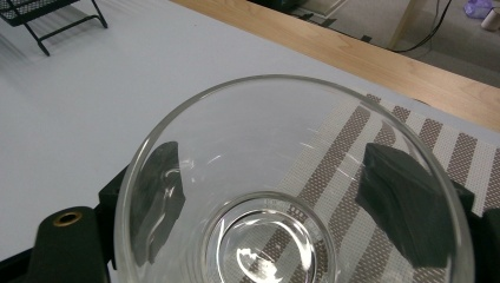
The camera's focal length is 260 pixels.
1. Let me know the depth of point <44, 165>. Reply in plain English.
I'd estimate 17.0 cm.
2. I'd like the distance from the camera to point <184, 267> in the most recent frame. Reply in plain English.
Point <184, 267> in the most recent frame sits about 10.9 cm away.
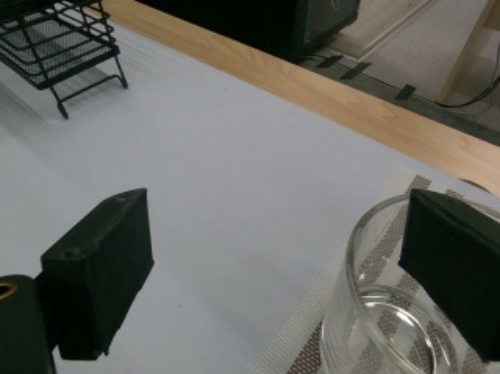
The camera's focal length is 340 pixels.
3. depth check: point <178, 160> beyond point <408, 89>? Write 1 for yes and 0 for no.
0
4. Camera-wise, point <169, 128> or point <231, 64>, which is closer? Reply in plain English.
Closer: point <169, 128>
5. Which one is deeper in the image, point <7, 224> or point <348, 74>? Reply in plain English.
point <348, 74>
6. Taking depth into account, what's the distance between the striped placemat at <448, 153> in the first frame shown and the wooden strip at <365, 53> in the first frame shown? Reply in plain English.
That's roughly 14.2 cm.
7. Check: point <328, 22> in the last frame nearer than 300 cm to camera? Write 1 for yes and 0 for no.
1
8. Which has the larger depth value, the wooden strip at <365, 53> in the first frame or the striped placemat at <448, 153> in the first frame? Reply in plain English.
The farther one is the wooden strip.
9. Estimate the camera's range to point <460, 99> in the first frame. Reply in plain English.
About 22.8 cm.
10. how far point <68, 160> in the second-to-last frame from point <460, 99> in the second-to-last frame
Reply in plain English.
It's about 32.2 cm.
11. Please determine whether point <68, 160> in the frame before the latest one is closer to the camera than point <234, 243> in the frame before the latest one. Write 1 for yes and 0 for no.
0
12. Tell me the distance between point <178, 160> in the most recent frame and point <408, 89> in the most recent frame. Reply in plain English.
145.6 cm or so.
